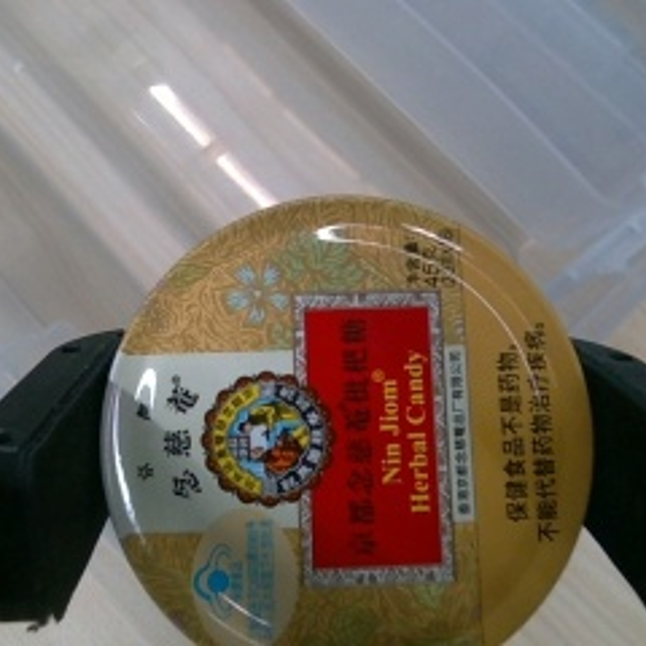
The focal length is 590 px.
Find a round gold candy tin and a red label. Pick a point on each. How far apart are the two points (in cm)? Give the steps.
Round gold candy tin: pixel (345, 434), depth ≈ 7.2 cm
Red label: pixel (378, 518), depth ≈ 7.1 cm
Difference across the image ≈ 1.1 cm
Depth difference = 7.2 − 7.1 = 0.1 cm
Total distance = √(difference across the image² + depth difference²) = √(1.1² + 0.1²) = 1.1 cm
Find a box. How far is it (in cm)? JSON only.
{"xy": [6, 146], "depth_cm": 26.0}
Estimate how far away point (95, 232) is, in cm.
25.4
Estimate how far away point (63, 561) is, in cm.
7.0
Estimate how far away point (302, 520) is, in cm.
7.1
